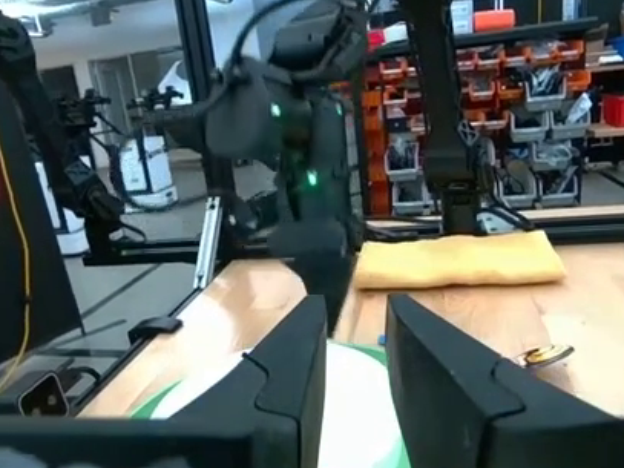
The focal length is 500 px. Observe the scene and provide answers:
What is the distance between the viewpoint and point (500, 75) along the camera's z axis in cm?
210.8

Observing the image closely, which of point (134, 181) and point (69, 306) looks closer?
point (69, 306)

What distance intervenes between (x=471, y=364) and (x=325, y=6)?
424 mm

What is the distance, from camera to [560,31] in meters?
2.020

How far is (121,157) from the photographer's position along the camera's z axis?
4.669m

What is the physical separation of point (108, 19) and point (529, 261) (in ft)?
16.775

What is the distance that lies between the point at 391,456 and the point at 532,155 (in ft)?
6.957

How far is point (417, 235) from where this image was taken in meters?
0.746

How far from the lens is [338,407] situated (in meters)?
0.300

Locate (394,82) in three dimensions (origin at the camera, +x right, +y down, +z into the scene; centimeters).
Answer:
(39.4, -72.4, 236.6)

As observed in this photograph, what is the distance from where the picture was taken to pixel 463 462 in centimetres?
6.6

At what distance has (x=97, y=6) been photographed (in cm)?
467.1

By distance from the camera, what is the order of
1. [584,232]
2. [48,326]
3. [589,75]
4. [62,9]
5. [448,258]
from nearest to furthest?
[448,258], [584,232], [589,75], [48,326], [62,9]

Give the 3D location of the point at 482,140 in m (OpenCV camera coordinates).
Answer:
(0.240, -0.132, 0.702)

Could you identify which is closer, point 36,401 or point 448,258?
point 36,401

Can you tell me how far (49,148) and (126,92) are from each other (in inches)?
179.10

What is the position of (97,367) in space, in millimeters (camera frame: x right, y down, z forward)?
(-225, 140, 517)

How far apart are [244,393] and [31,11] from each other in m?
5.752

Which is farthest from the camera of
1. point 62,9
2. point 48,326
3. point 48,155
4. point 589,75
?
point 62,9

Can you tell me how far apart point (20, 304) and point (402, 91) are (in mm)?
2057

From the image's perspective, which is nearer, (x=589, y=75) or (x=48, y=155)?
(x=48, y=155)

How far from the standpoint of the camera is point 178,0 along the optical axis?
0.693 m

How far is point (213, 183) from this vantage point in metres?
0.763
